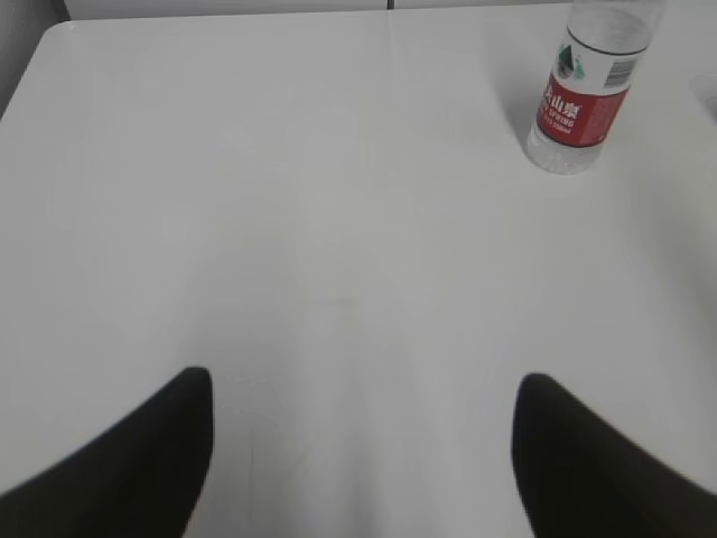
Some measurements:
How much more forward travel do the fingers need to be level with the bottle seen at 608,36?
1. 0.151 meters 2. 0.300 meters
2. 0.300 meters
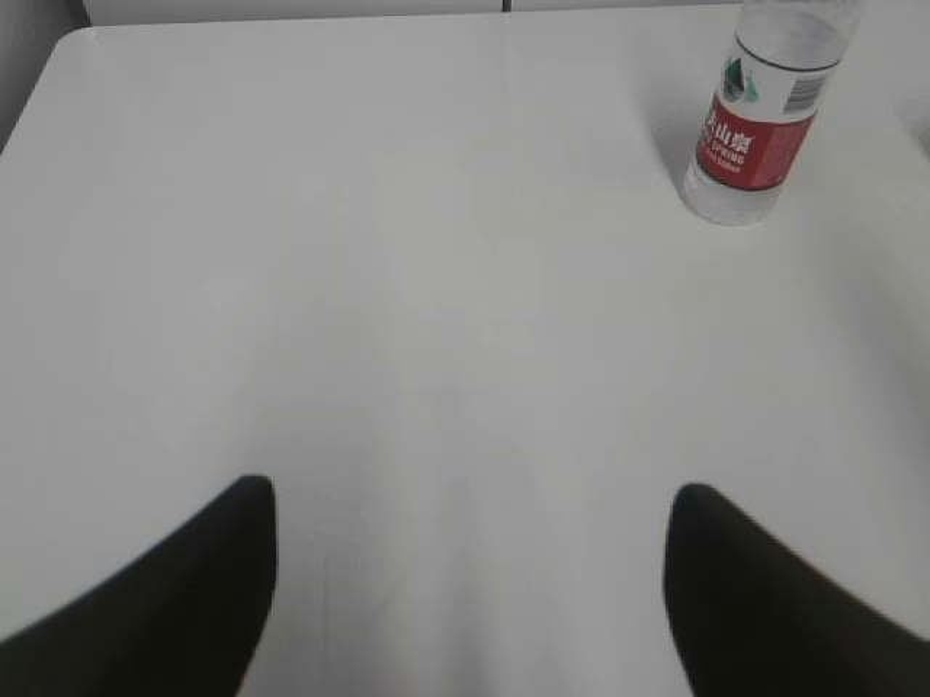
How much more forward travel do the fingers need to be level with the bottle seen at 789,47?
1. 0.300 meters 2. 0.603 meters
1. 0.300 meters
